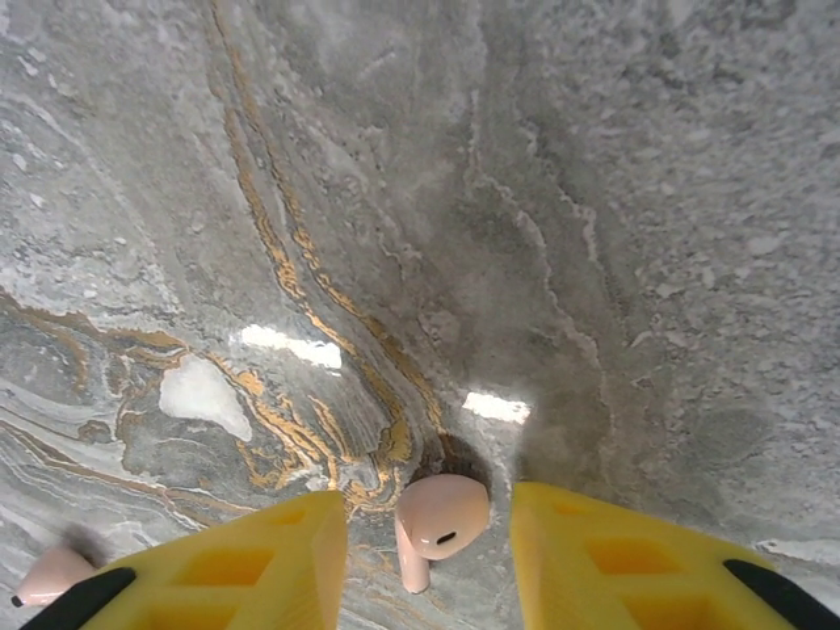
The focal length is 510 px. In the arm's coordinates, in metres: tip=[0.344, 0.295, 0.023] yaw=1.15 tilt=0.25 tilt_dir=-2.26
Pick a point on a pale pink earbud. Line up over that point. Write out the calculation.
Pale pink earbud: at (441, 515)
Spot straight below the gripper: (427, 509)
Gap right in the picture: about 0.002 m
Gap up in the picture: about 0.000 m
Picture right, in the arm's axes = (cos(yaw), sin(yaw)) = (cos(1.15), sin(1.15)) = (0.408, 0.913)
Picture up, in the arm's axes = (-sin(yaw), cos(yaw)) = (-0.913, 0.408)
Move = gap right * picture right + gap up * picture up = 0.002 * (0.408, 0.913) + 0.000 * (-0.913, 0.408) = (0.001, 0.002) m
Target = tip + move = (0.344, 0.295) + (0.001, 0.002) = (0.345, 0.297) m
Length of the move = sqrt(0.001^2 + 0.002^2) = 0.002 m
Already lined up (within 0.02 m)? 0.002 < 0.02, so yes
